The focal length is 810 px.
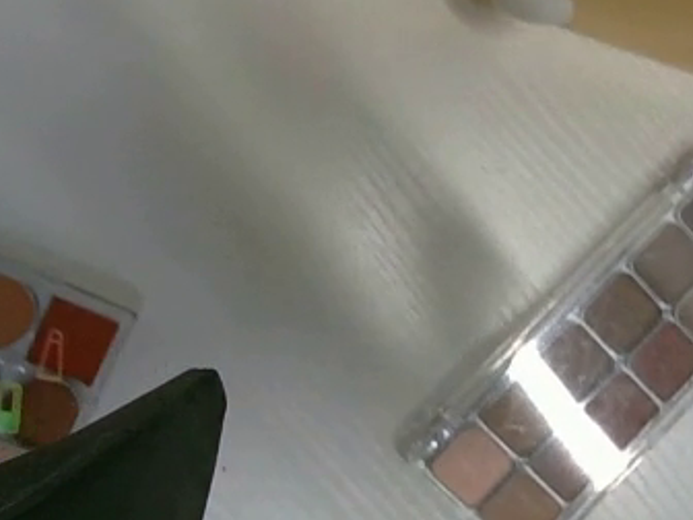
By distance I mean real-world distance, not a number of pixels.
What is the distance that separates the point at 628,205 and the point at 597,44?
48 millimetres

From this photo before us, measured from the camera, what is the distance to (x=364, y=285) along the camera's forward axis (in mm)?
232

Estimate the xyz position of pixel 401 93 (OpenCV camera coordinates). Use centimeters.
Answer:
(1.6, -4.7, 22.9)

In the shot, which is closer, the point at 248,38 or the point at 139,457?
the point at 139,457

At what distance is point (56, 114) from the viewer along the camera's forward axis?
226 millimetres

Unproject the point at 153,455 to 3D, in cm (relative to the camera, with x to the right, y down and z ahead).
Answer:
(-2.7, 2.8, 12.2)

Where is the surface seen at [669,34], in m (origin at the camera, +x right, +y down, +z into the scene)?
(0.084, -0.059, 0.202)

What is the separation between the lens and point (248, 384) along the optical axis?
0.233m

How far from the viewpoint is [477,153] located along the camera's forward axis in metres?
0.231

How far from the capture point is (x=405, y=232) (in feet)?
0.760

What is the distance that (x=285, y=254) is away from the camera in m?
0.231

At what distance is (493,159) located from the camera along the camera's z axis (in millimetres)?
231

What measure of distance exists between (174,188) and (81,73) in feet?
0.123

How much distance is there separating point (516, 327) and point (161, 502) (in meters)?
0.135

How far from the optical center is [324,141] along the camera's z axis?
9.02 inches

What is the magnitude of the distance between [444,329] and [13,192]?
12.0 centimetres

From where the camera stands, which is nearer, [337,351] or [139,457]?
[139,457]

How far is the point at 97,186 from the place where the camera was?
22.8cm

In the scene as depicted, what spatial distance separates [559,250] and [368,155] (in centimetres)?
6.2

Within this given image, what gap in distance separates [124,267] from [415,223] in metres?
0.079
